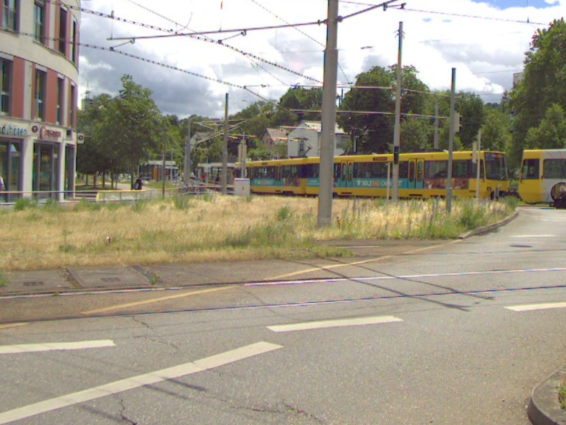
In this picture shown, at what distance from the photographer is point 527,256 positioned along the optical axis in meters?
12.2

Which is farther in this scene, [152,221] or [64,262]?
[152,221]

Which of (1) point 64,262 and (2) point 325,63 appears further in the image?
(2) point 325,63

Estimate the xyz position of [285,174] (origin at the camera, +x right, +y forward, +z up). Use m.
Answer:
(0.24, 61.41, 3.29)

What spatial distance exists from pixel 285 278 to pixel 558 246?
719cm

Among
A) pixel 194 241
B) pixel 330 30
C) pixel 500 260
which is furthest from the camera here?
pixel 330 30

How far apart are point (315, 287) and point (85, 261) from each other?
4.01m

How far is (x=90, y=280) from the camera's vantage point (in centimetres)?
890

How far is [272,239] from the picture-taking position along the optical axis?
1394 centimetres

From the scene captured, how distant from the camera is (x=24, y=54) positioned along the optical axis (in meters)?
34.0

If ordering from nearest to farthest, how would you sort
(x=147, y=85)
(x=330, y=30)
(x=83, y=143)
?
1. (x=330, y=30)
2. (x=147, y=85)
3. (x=83, y=143)

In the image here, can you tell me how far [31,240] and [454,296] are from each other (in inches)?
339

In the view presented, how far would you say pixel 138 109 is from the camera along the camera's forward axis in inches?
1753

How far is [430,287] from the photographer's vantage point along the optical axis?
8.83 metres

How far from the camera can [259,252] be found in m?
12.2

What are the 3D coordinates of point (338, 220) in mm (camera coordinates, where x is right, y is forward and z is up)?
(1283, 15979, -162)

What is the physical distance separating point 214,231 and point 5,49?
75.9 feet

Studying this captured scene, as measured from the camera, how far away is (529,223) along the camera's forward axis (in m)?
19.7

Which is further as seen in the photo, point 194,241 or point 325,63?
point 325,63

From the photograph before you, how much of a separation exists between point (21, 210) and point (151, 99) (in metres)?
26.2

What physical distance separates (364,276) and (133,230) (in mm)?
6405

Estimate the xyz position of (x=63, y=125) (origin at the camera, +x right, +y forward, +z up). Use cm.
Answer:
(-1330, 4041, 507)

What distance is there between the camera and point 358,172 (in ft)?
171
